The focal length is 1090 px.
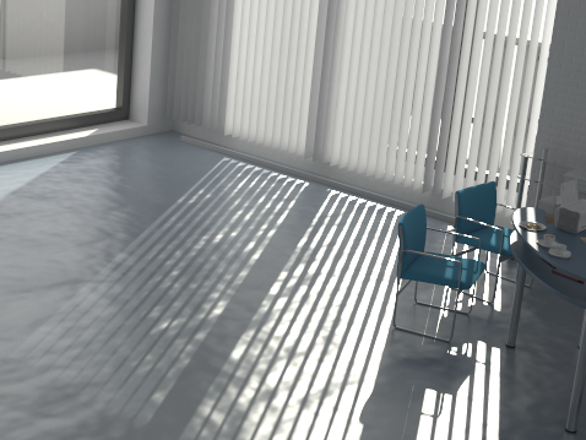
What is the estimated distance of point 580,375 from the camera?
583 centimetres

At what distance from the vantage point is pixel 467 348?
270 inches

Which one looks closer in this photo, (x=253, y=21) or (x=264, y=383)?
(x=264, y=383)

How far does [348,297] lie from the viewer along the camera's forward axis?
7488mm

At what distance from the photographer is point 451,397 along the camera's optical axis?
6211 mm

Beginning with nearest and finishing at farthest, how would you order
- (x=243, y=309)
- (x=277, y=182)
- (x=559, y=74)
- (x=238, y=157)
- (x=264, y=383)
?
1. (x=264, y=383)
2. (x=243, y=309)
3. (x=559, y=74)
4. (x=277, y=182)
5. (x=238, y=157)

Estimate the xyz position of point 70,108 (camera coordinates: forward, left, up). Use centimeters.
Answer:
(1067, 218, 110)

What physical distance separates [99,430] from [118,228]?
3038mm

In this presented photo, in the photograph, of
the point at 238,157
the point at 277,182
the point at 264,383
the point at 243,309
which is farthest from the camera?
the point at 238,157

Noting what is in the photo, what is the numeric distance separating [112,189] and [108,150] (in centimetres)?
125

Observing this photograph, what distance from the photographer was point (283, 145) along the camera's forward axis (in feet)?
34.1

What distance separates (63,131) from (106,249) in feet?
9.71

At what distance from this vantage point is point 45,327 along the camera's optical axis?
6.61 metres

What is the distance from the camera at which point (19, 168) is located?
964 cm

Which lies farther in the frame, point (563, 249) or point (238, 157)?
point (238, 157)

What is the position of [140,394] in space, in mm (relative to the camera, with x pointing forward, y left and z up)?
(5934, 820, -932)

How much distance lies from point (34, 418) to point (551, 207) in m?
4.36

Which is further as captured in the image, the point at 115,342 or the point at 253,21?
the point at 253,21

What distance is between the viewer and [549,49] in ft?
27.6

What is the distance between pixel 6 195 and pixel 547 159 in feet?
14.2

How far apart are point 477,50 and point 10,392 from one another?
492cm

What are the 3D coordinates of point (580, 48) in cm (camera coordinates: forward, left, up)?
(826, -221, 132)

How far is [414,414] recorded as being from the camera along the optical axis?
5984 mm
